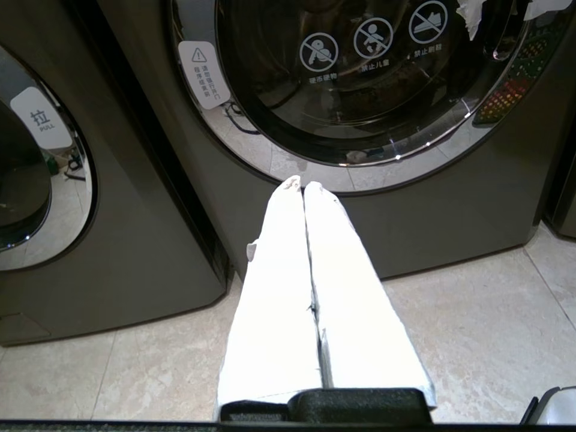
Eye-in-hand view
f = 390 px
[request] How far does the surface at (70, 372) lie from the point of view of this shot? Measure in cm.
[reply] Approx. 95.5 centimeters
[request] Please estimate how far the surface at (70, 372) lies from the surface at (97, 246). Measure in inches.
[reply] Approx. 17.3 inches
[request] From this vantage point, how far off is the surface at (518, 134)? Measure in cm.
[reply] Approx. 68.7 centimeters
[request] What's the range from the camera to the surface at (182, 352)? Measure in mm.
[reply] Approx. 931 millimeters
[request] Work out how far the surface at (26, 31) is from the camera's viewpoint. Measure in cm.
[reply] Approx. 46.9 centimeters
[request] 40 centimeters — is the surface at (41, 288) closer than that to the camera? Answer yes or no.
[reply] No
